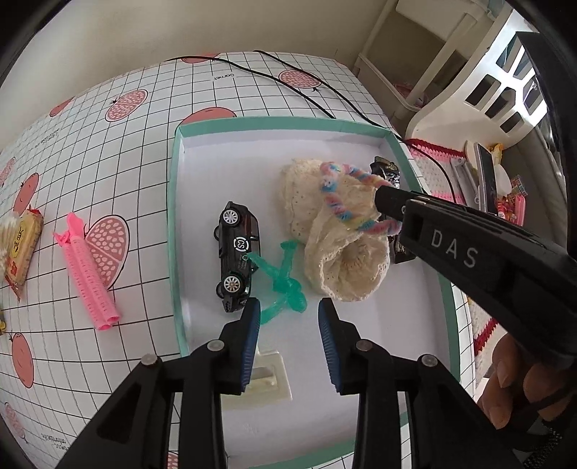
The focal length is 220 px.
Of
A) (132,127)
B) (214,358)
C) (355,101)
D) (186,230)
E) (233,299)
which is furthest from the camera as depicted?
(355,101)

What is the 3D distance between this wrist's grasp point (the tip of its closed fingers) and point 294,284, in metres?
0.02

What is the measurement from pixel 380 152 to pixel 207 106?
21.3cm

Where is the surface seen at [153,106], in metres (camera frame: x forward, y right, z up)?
(0.197, -0.167, 0.177)

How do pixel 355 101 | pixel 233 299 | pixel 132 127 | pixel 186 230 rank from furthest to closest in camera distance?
pixel 355 101 → pixel 132 127 → pixel 186 230 → pixel 233 299

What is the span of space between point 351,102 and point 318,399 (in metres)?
0.36

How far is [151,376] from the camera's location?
5.6 centimetres

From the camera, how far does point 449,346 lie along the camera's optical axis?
0.536ft

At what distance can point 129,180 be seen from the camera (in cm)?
16.6

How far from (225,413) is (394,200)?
18.7 cm

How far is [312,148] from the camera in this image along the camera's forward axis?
211 mm

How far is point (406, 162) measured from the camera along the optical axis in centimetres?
20.2

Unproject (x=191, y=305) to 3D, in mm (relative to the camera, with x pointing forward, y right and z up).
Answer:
(146, -70, -41)

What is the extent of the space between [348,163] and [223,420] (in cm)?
26.2

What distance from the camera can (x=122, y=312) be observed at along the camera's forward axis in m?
0.13

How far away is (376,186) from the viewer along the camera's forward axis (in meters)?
0.14

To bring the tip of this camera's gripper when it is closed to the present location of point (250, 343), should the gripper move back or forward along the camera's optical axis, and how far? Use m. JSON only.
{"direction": "back", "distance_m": 0.046}

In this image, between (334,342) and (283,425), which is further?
(283,425)

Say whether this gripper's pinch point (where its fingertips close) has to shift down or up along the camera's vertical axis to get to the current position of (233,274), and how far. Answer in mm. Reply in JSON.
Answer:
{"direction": "up", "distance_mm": 20}

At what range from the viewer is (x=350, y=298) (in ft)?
0.52

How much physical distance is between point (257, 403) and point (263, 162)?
0.19 m

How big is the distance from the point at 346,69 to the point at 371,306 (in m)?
0.41

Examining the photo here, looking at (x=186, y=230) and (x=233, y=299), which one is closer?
(x=233, y=299)

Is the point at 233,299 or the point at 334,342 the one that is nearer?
the point at 334,342

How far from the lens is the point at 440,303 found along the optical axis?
0.18m

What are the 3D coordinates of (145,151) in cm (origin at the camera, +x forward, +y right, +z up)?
(17.8, -14.6, 10.0)

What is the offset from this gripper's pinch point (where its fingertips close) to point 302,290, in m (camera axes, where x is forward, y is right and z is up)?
(0.036, 0.011, 0.003)
